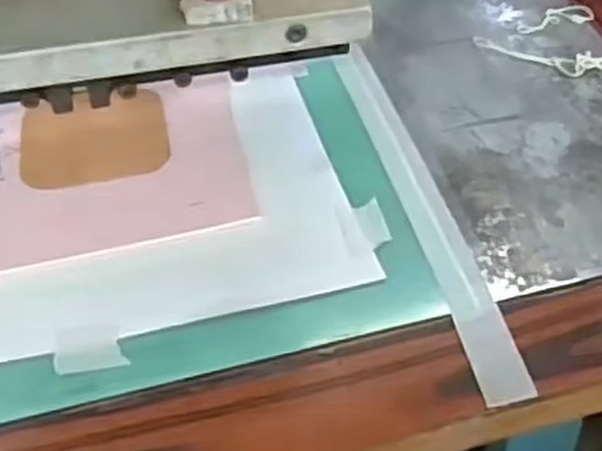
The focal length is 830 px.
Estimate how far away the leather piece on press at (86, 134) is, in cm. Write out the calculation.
Endpoints: (19, 153), (168, 130)
Physical size ≈ 9.0 cm
Size in pixels = sqrt((168 - 19)^2 + (153 - 130)^2) = 151 px
Distance from the camera = focal length * physical size / size in pixels = 830 * 9.0 / 151 = 49.5 cm
